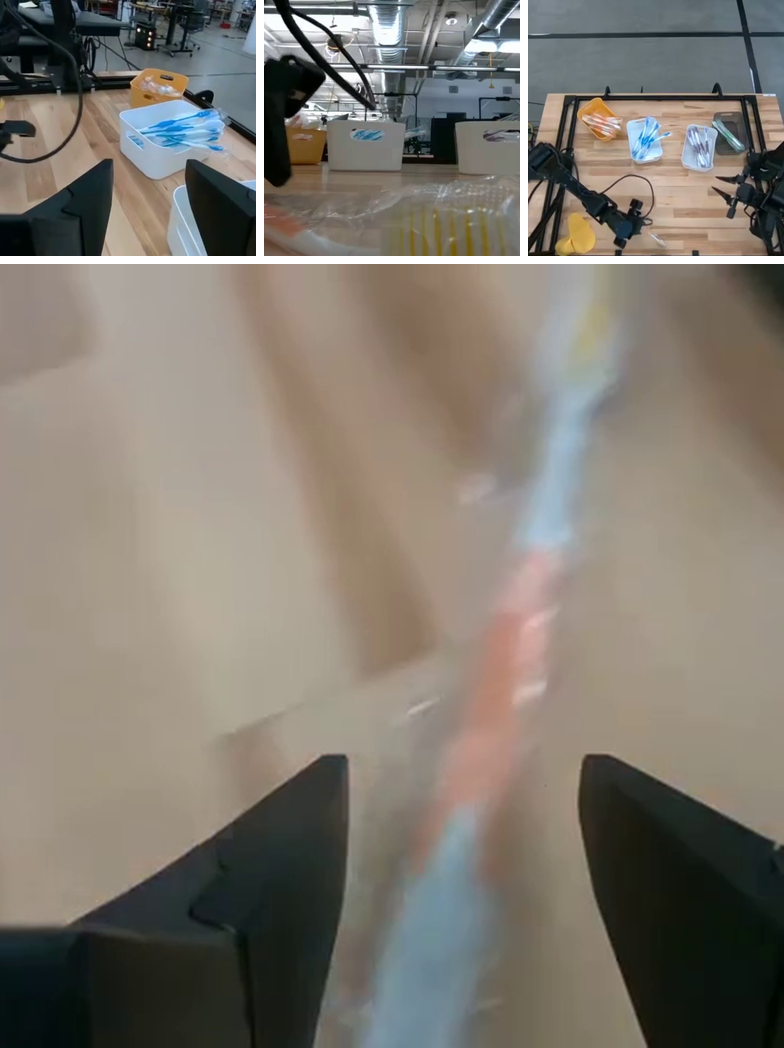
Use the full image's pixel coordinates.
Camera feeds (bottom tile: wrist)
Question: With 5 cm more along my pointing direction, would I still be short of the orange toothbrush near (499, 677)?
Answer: no

